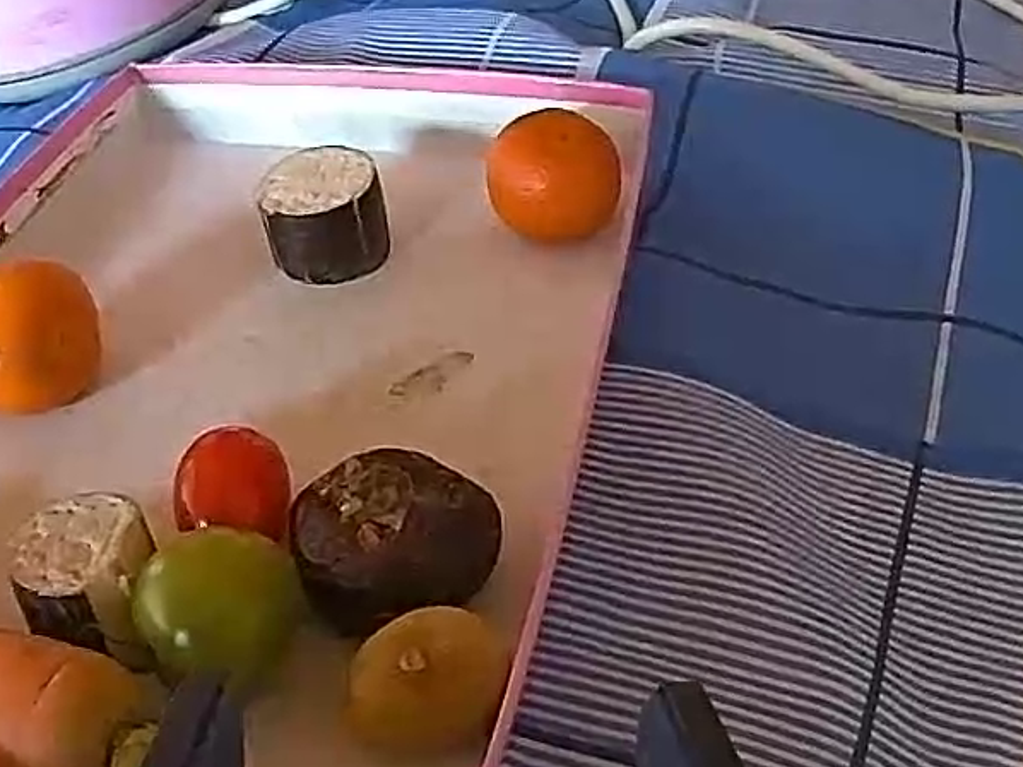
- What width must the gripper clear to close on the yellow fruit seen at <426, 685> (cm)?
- 2.7 cm.
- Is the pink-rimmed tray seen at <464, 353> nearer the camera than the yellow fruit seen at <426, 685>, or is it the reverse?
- The yellow fruit.
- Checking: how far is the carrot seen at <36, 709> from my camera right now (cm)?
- 16.7 cm.
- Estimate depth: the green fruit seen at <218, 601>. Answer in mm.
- 183 mm.
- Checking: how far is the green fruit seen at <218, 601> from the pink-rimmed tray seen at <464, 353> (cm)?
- 10.6 cm.
